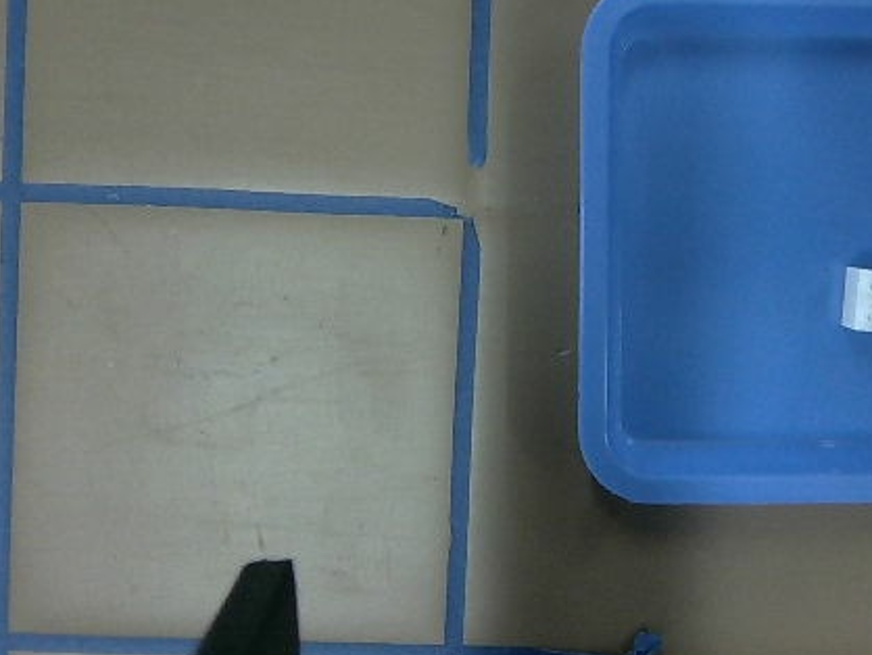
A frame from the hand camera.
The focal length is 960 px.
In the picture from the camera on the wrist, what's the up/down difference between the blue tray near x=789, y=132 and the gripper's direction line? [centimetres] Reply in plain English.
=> Seen from the wrist camera, the blue tray sits off the gripper axis vertically, at 6.7 cm up.
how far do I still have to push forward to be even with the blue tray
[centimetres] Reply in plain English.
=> Counting only the direction the gripper points, the blue tray is ahead of the jaw tips by 36.4 cm.
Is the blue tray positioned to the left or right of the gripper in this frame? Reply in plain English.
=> The lateral correction needed for the blue tray is to the right.
